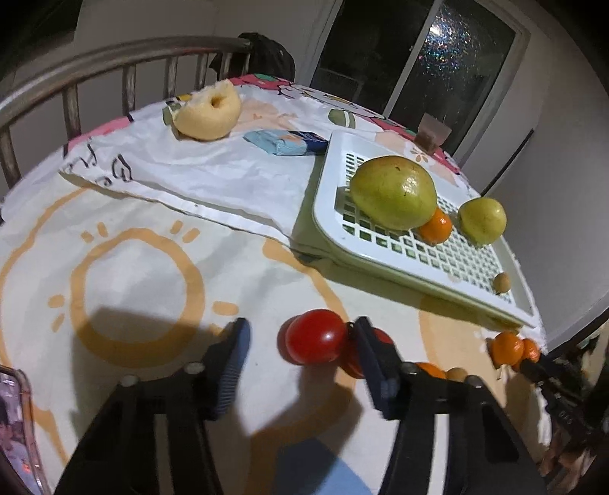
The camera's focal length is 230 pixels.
**Estimate how far from the lens the surface at x=371, y=295 is. In millimetres, please.**
171 millimetres.

**What's the depth to the surface at x=217, y=241 in millimetres?**
159 millimetres.

**the depth at the surface at x=226, y=315 in millimetres?**
127 millimetres.

**Is the separation between the surface at x=341, y=423 and the camera under 60 millimetres?**
No.

